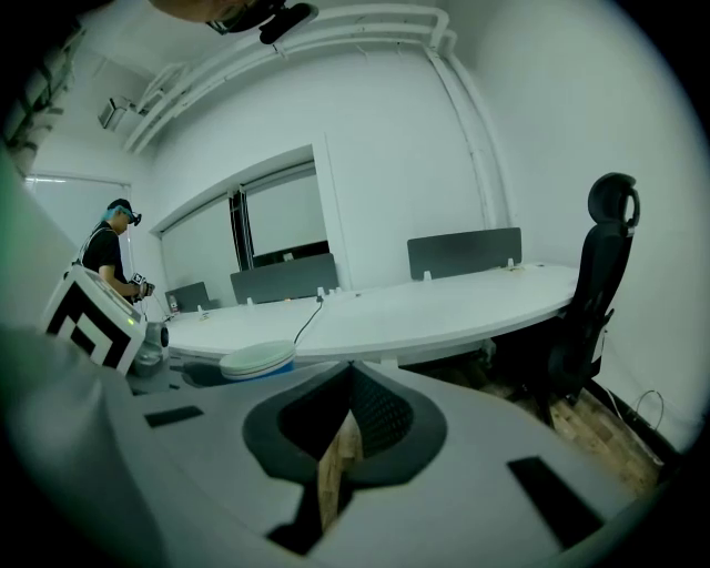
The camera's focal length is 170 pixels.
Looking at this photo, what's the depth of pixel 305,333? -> 54.3 centimetres
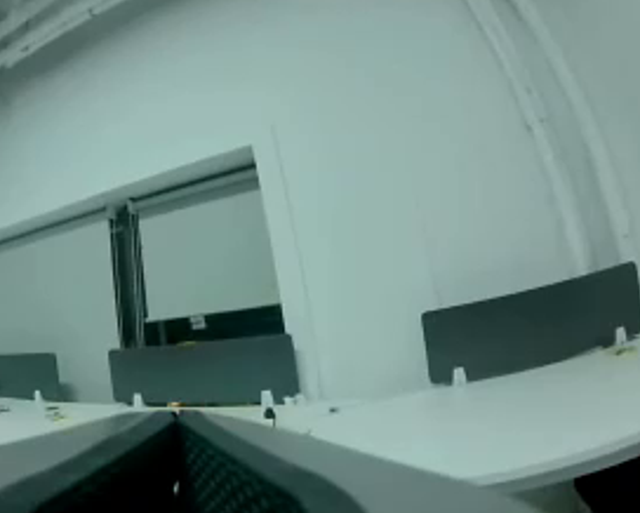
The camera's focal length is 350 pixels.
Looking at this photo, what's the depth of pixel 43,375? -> 131.2 centimetres
